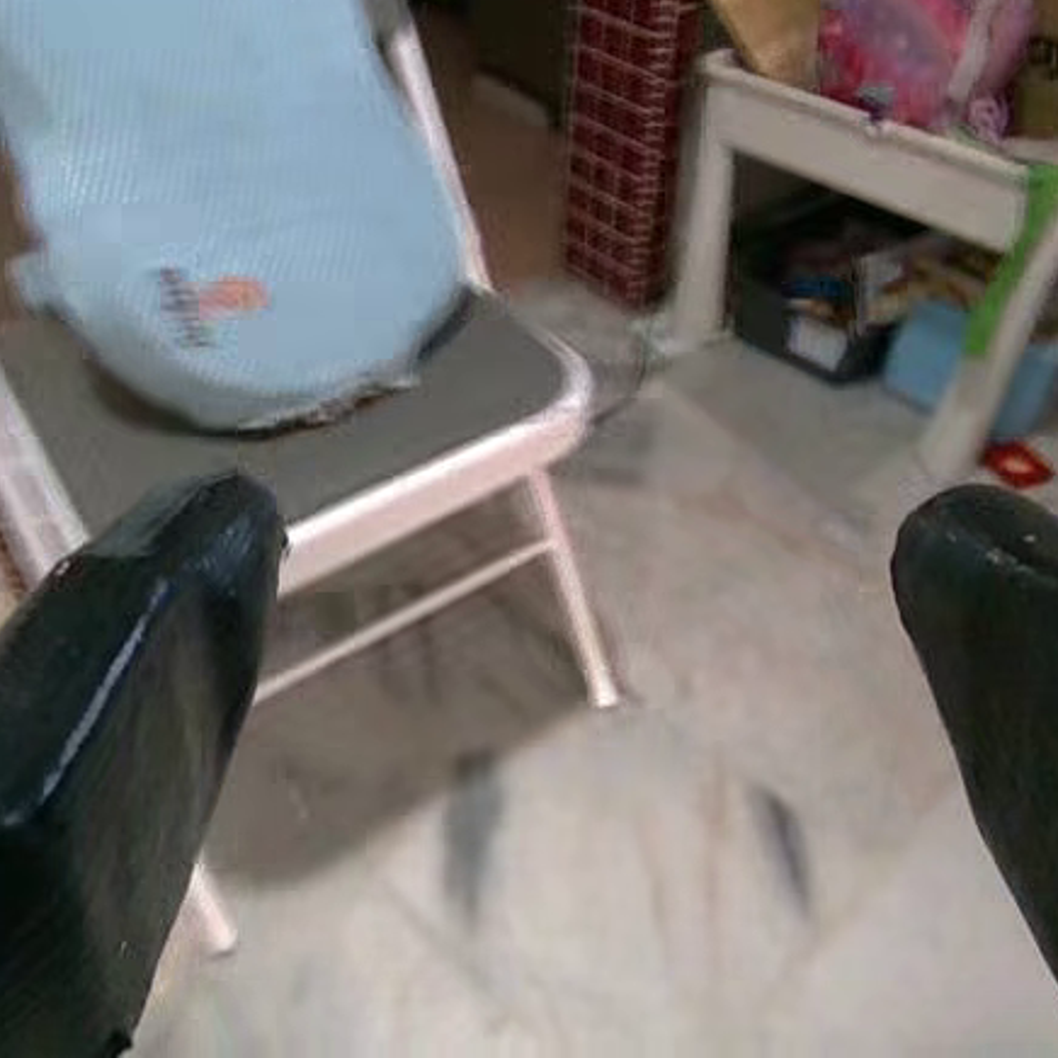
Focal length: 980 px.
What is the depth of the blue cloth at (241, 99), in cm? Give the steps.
Actual size ≈ 26.2 cm
Edge pixels: (21, 184), (375, 48)
Size in pixels = √((375 - 21)² + (184 - 48)²) = 379 px
Distance = focal length × actual size / size in pixels = 980 × 26.2 / 379 = 67.7 cm
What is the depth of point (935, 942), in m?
0.826
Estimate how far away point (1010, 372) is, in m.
1.127
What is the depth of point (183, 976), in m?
0.820
